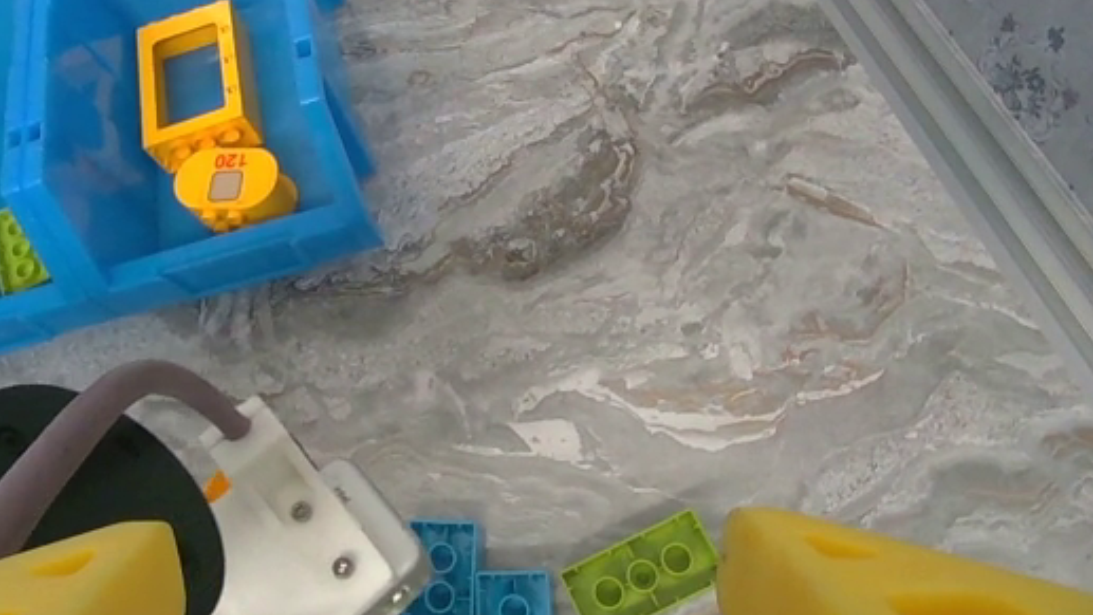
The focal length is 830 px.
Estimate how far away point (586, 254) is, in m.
0.435
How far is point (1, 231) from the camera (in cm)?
50.9
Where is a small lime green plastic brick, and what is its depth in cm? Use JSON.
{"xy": [662, 567], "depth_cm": 34.2}
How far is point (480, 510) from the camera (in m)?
0.390
